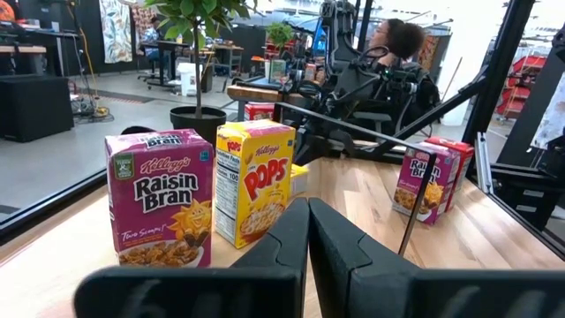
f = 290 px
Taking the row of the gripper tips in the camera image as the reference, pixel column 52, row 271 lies below it.
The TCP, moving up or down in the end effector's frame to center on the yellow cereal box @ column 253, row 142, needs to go 0.021 metres down.
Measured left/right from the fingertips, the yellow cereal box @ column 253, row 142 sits 0.040 metres left.
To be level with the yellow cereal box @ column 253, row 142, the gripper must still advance 0.168 metres.
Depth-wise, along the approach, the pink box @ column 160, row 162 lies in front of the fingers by 0.105 metres.
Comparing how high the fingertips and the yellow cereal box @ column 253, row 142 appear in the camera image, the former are lower.
